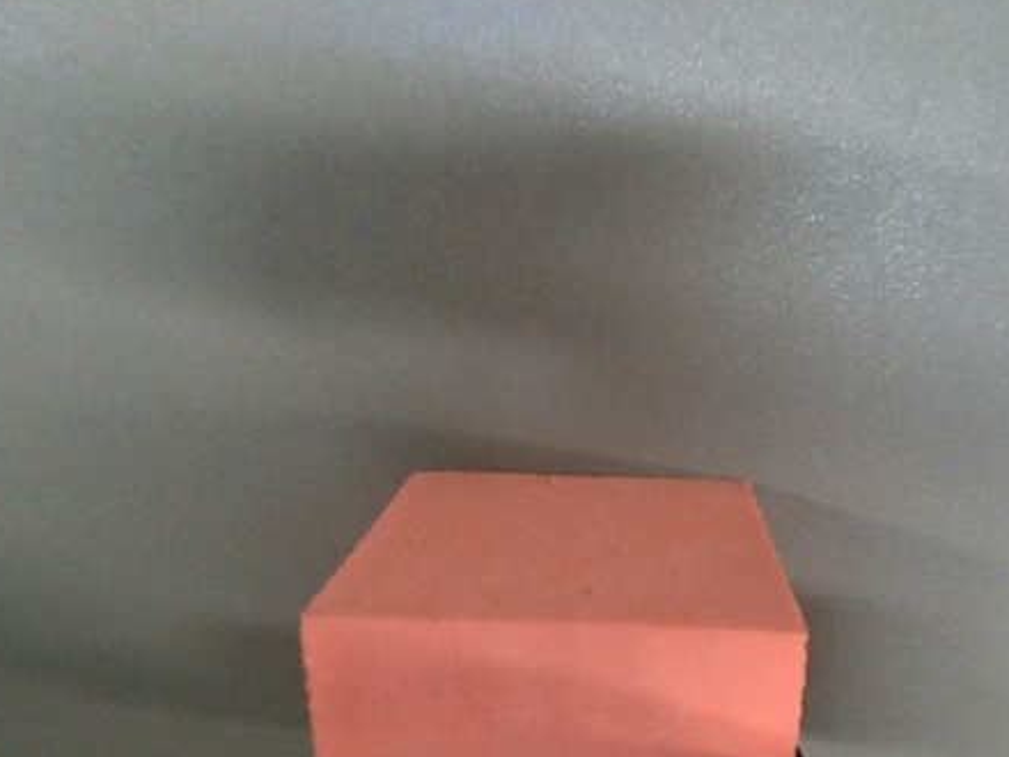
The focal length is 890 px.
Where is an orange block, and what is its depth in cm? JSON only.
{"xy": [553, 661], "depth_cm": 10.8}
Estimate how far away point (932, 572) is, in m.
0.166
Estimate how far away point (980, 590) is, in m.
0.167
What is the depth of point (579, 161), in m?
0.149
